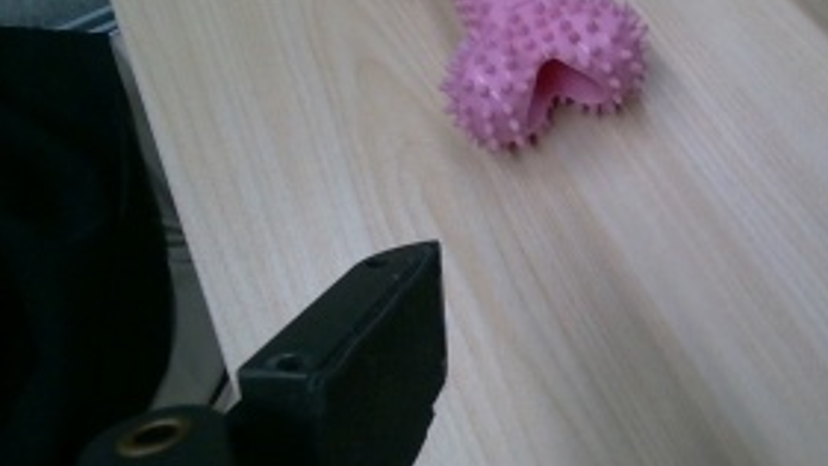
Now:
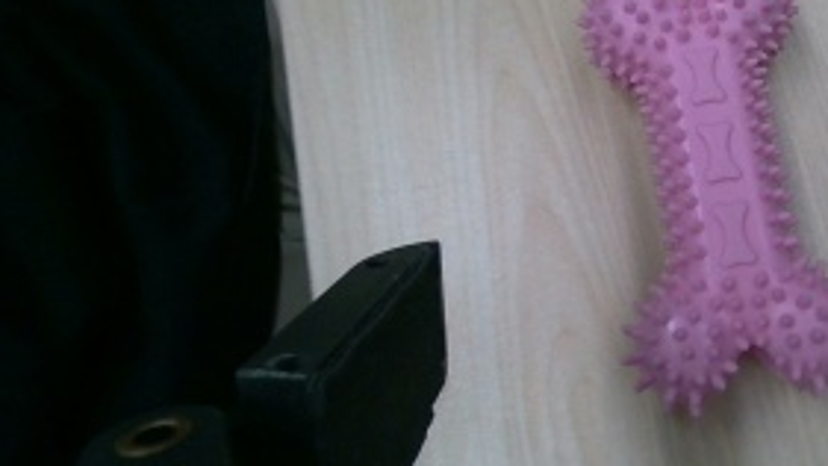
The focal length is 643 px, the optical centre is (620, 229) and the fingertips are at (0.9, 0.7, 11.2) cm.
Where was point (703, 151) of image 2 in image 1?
out of view
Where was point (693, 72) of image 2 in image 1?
out of view
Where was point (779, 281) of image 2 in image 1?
[555, 6]
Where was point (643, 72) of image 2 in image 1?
out of view
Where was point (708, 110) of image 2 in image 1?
out of view
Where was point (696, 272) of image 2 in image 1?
[487, 21]
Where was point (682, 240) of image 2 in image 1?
[472, 6]
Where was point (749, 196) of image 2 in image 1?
out of view
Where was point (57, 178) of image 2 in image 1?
out of view
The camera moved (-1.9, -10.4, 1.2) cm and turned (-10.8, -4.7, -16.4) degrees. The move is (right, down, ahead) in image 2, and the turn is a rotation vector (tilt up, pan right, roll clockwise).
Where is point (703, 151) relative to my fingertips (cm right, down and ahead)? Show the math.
In image 1: out of view, so can't triangulate
Depth ~ 15.7 cm
Right of the camera = (x - centre x) * depth / focal length = (703 - 620) * 15.7 / 643 = 2.0 cm
Down from the camera = (y - centre y) * depth / focal length = (151 - 229) * 15.7 / 643 = -1.9 cm
From the fingertips = (right, down, depth) - fingertips = (2.0, -1.9, 15.7) - (0.9, 0.7, 11.2) = (1.1, -2.6, 4.5) cm
Would closing now pinch that exact spot? no
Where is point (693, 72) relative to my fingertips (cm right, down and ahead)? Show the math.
In image 1: out of view, so can't triangulate
Depth ~ 16.3 cm
Right of the camera = (x - centre x) * depth / focal length = (693 - 620) * 16.3 / 643 = 1.9 cm
Down from the camera = (y - centre y) * depth / focal length = (72 - 229) * 16.3 / 643 = -4.0 cm
From the fingertips = (right, down, depth) - fingertips = (1.9, -4.0, 16.3) - (0.9, 0.7, 11.2) = (1.0, -4.7, 5.1) cm
Would closing now pinch that exact spot? no
